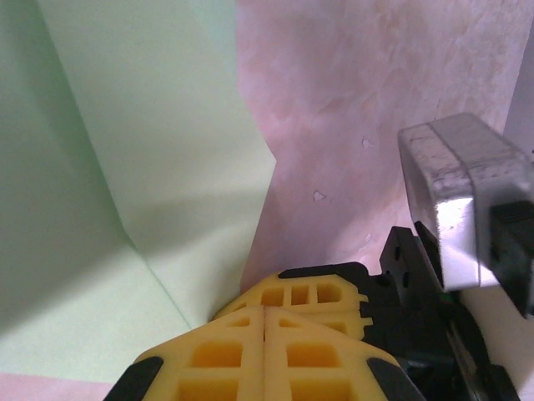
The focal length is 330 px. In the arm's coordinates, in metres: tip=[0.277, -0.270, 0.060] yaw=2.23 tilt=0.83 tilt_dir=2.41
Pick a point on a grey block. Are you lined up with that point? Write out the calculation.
Grey block: pixel (450, 200)
Where the gripper would land if lowered vertically: (180, 270)
Error right in the picture ≈ 0.029 m
Error up in the picture ≈ 0.038 m
Picture right, in the arm's axes = (cos(yaw), sin(yaw)) = (cos(2.23), sin(2.23)) = (-0.612, 0.790)
Picture up, in the arm's axes = (-sin(yaw), cos(yaw)) = (-0.790, -0.612)
Move = error right · picture right + error up · picture up = 0.029 · (-0.612, 0.790) + 0.038 · (-0.790, -0.612) = (-0.048, 0.000) m
New position = tip + move = (0.277, -0.270) + (-0.048, 0.000) = (0.229, -0.270) m
Distance to move = √((-0.048)² + 0.000²) = 0.048 m
Lined up (within 0.02 m)? 0.048 ≥ 0.02, so no
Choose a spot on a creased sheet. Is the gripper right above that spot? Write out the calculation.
Creased sheet: pixel (124, 166)
Where the gripper would land if lowered vertically: (180, 270)
Error right in the picture ≈ -0.016 m
Error up in the picture ≈ 0.041 m
Picture right, in the arm's axes = (cos(yaw), sin(yaw)) = (cos(2.23), sin(2.23)) = (-0.612, 0.790)
Picture up, in the arm's axes = (-sin(yaw), cos(yaw)) = (-0.790, -0.612)
Move = error right · picture right + error up · picture up = -0.016 · (-0.612, 0.790) + 0.041 · (-0.790, -0.612) = (-0.023, -0.038) m
New position = tip + move = (0.277, -0.270) + (-0.023, -0.038) = (0.254, -0.308) m
Distance to move = √((-0.023)² + (-0.038)²) = 0.044 m
Lined up (within 0.02 m)? 0.044 ≥ 0.02, so no
